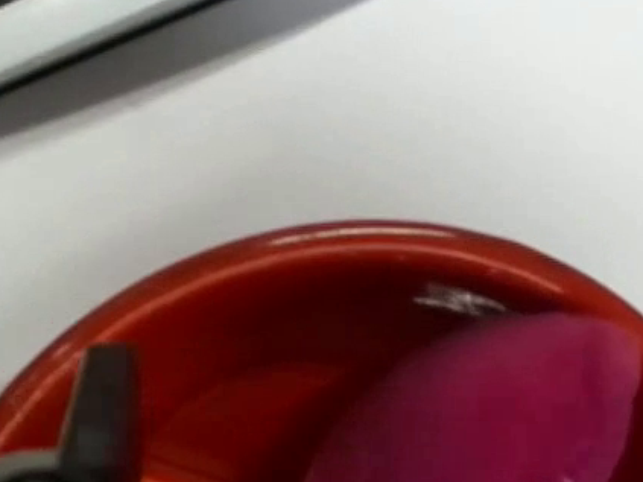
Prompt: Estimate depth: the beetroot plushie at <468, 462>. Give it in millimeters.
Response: 186

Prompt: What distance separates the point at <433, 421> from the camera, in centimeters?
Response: 19.2

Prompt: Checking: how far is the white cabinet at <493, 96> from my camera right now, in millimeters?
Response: 245

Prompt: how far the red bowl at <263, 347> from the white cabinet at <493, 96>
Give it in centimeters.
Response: 7.4

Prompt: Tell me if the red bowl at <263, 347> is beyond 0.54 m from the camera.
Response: No.

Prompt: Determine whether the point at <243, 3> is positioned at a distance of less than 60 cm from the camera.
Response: Yes.

